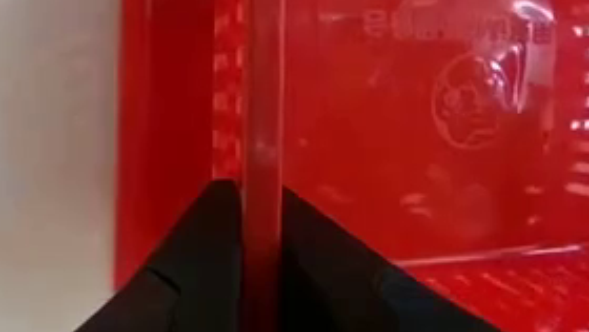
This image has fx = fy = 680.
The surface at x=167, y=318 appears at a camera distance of 6.5 centimeters.
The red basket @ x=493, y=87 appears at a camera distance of 21.3 centimeters.
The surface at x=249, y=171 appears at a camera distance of 8.6 centimeters.
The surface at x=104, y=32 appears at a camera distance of 18.5 centimeters.
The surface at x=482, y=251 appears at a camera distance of 21.8 centimeters.
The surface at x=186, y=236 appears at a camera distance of 8.4 centimeters.
